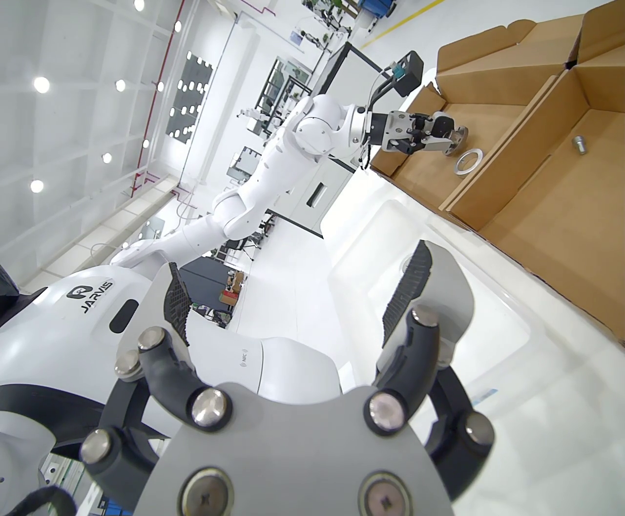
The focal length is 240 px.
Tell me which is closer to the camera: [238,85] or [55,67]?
[55,67]

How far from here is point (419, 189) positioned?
48.4 cm

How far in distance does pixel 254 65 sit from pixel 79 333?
6661 mm

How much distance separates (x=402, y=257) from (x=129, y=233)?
6.885m

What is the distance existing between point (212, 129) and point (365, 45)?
3.871 metres

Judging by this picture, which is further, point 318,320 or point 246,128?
point 246,128

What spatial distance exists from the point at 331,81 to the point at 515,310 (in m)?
0.948

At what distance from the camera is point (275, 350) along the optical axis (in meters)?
0.501

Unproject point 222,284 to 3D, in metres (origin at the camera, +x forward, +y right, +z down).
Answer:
(5.247, -1.713, 0.776)

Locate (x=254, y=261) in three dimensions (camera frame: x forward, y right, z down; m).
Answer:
(5.589, -1.076, 0.271)

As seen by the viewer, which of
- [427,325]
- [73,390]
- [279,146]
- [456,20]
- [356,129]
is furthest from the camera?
[456,20]

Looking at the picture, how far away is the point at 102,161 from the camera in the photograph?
16.213 ft

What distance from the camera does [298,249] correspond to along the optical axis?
3496 millimetres

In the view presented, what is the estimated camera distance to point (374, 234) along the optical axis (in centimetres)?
42.5

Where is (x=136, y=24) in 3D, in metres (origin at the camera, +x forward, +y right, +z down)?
(4.067, -3.026, -4.252)

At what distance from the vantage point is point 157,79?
17.100 ft

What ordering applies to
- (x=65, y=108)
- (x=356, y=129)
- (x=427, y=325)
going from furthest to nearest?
1. (x=65, y=108)
2. (x=356, y=129)
3. (x=427, y=325)

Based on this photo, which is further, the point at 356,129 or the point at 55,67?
the point at 55,67

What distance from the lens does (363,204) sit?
2.269 ft

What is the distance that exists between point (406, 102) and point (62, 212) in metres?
6.334

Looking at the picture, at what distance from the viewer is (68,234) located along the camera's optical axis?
4.880 m

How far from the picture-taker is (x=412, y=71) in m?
0.333

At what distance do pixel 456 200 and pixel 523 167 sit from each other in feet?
0.308
